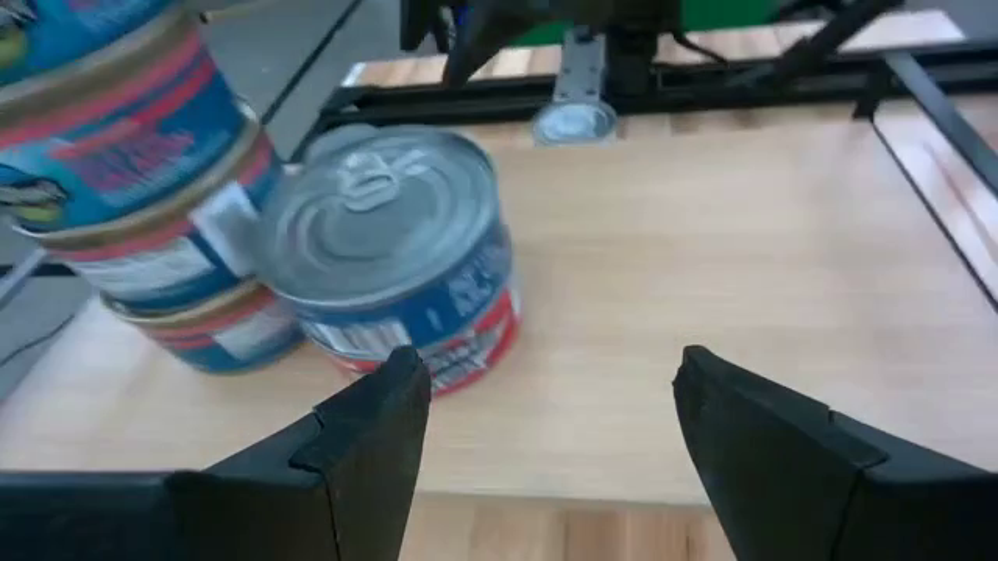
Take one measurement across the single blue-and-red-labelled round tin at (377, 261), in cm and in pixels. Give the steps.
Actual size ≈ 8.0 cm
Endpoints: (258, 265), (510, 258)
Size in pixels = √((510 − 258)² + (265 − 258)²) = 252 px
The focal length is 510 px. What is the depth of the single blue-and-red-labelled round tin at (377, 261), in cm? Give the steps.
Distance = focal length × actual size / size in pixels = 510 × 8.0 / 252 = 16.2 cm
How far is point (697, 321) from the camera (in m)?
0.19
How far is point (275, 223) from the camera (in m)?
0.17
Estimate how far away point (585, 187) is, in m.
0.25
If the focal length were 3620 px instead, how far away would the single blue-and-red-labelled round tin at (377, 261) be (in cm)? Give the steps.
Distance = focal length × actual size / size in pixels = 3620 × 8.0 / 252 = 114.9 cm
